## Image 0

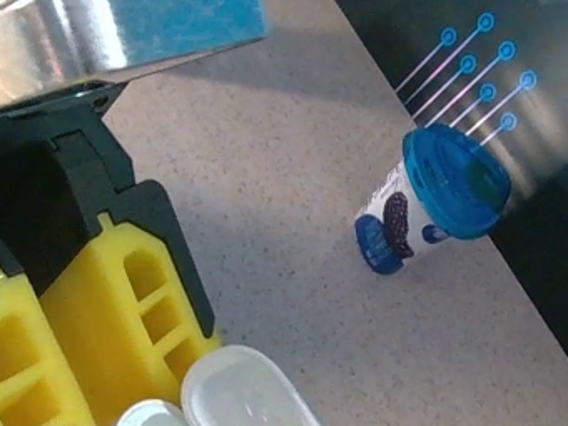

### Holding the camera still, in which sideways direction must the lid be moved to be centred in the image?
Left.

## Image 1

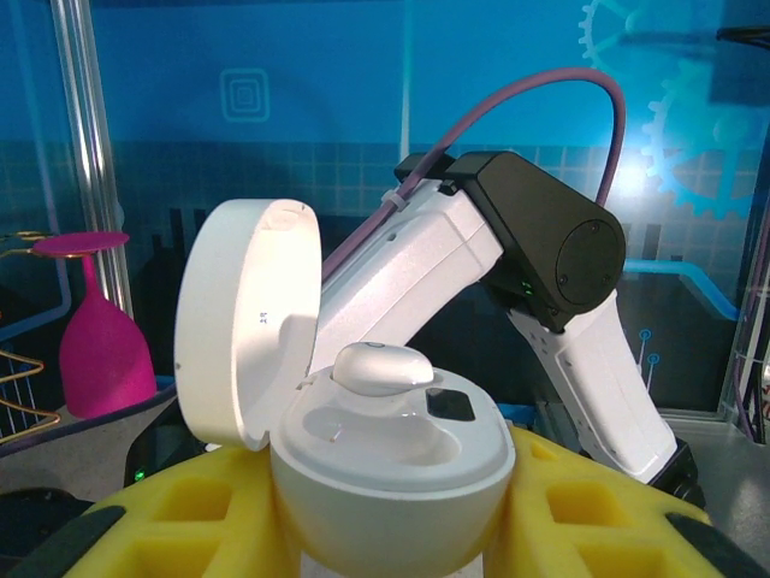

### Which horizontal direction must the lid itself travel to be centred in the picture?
Right.

